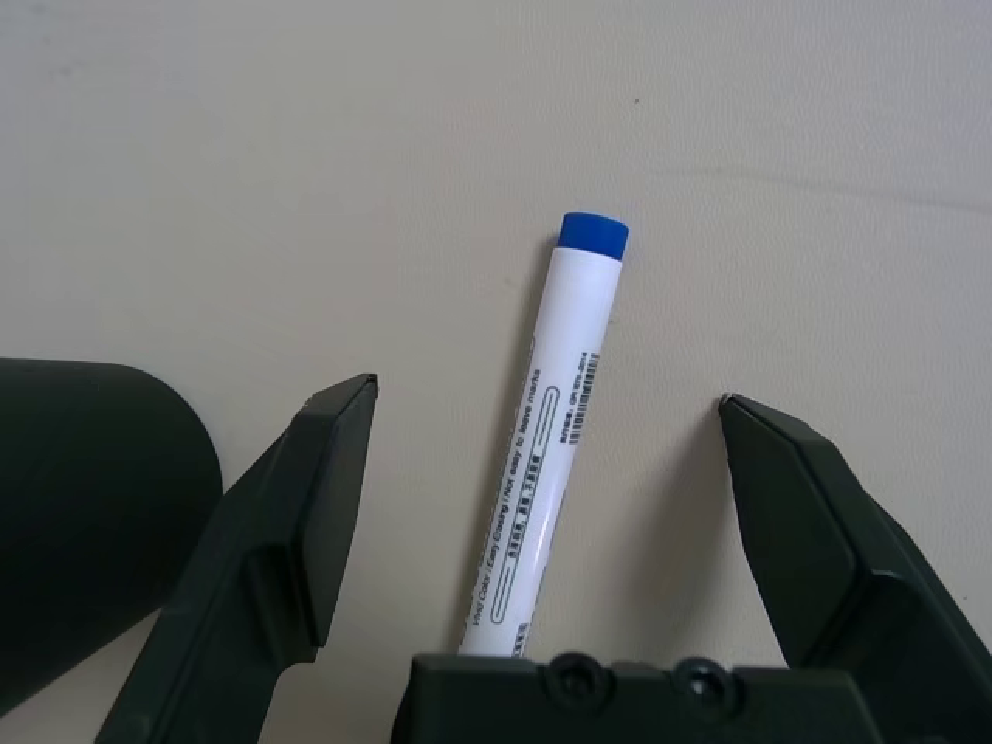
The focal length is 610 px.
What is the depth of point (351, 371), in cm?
14.5
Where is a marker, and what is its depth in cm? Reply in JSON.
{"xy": [583, 272], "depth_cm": 12.5}
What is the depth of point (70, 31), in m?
0.15
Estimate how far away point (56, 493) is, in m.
0.10
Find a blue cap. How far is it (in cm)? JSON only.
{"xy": [594, 233], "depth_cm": 12.4}
